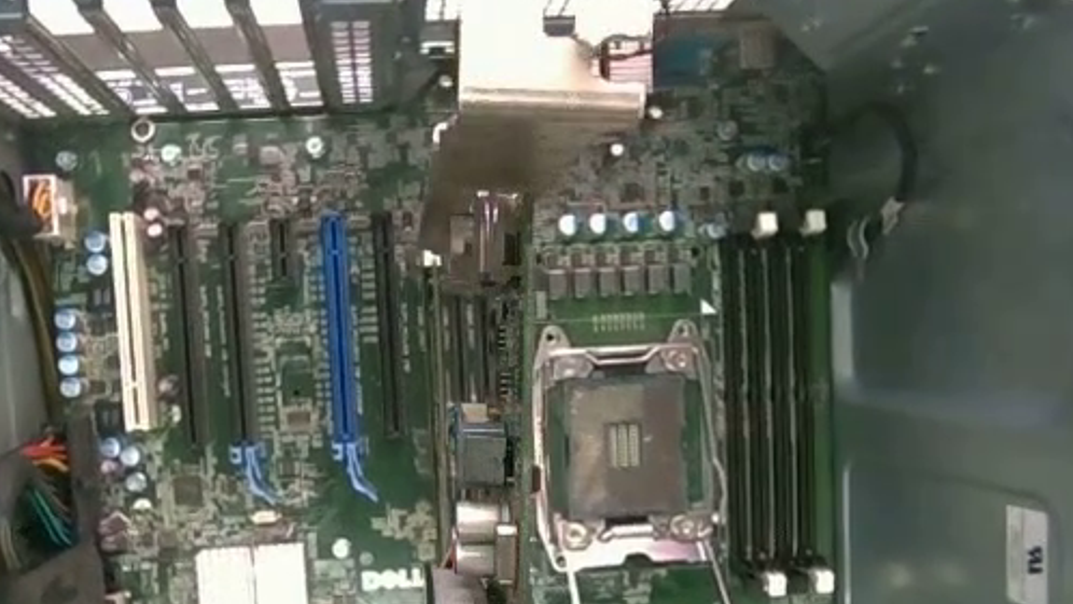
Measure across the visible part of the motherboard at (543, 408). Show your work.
Physical size ≈ 30.3 cm
Opposite edges: (100, 441), (826, 388)
Apparent size = √((826 - 100)² + (441 - 388)²) = 728 px
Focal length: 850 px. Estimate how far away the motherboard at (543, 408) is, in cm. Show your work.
Distance = focal length × physical size / apparent size = 850 × 30.3 / 728 = 35.4 cm
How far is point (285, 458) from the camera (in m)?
0.351
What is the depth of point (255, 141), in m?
0.345
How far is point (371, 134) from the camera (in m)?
0.346
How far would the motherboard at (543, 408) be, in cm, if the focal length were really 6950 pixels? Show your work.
Distance = focal length × physical size / apparent size = 6950 × 30.3 / 728 = 289.3 cm
